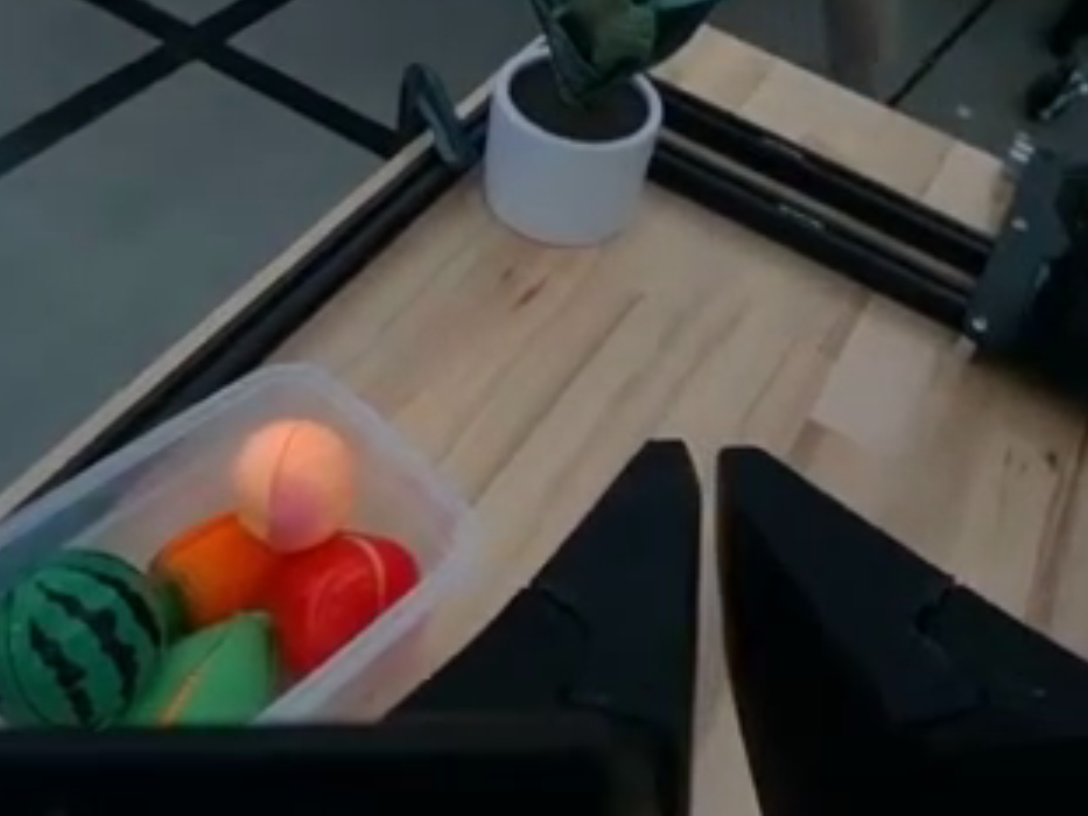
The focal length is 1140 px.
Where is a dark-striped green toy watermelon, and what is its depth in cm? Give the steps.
Position in the image: (75, 632)
Edge pixels: (13, 586), (130, 702)
Size in pixels = sqrt((130 - 13)**2 + (702 - 586)**2) = 165 px
Actual size ~ 5.5 cm
Distance from the camera = focal length * actual size / size in pixels = 1140 * 5.5 / 165 = 38.0 cm
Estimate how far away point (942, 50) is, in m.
2.623
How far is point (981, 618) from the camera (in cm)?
7.1
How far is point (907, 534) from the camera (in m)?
0.571
